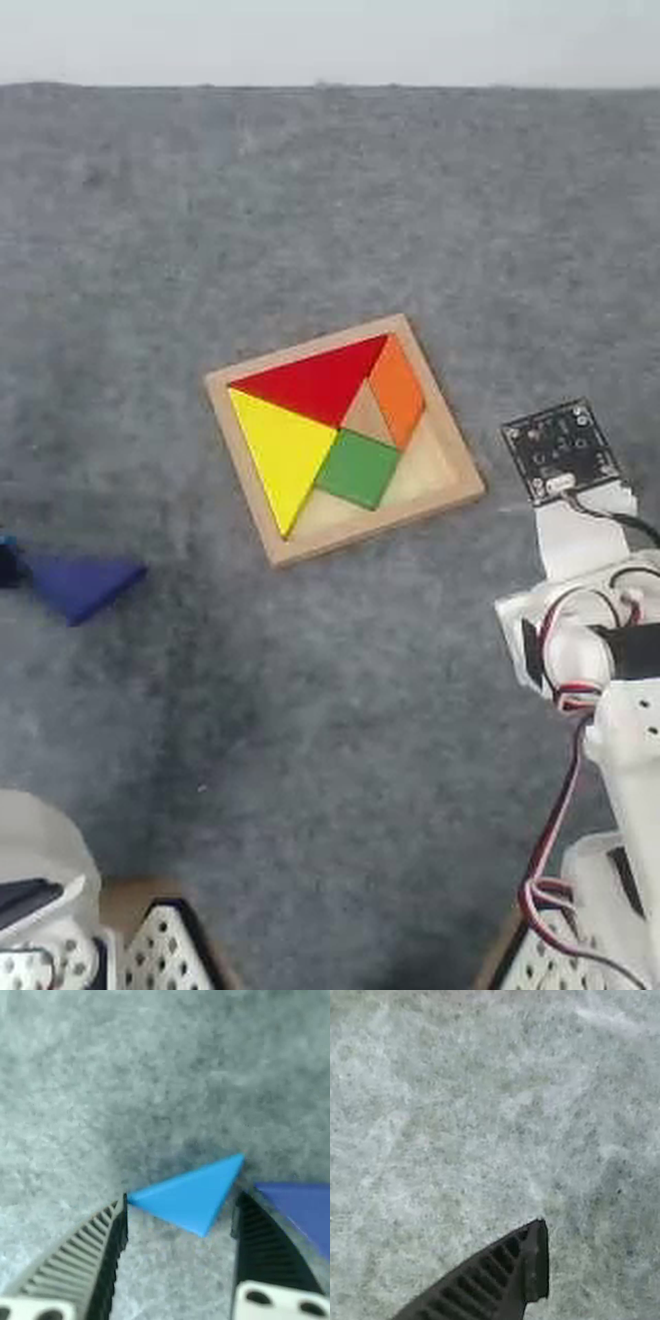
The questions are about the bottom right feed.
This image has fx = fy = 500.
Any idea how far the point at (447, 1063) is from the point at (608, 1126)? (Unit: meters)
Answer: My estimate is 0.05 m.
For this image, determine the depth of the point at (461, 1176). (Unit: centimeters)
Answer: The camera is 15 cm from the point at (461, 1176).
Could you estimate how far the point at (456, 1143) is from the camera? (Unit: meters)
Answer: Roughly 0.15 m.
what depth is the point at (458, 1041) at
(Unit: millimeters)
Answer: That's 152 mm.
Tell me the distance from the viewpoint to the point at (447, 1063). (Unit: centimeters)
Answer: Its depth is about 15 cm.
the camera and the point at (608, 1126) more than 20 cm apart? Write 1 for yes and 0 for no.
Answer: 0
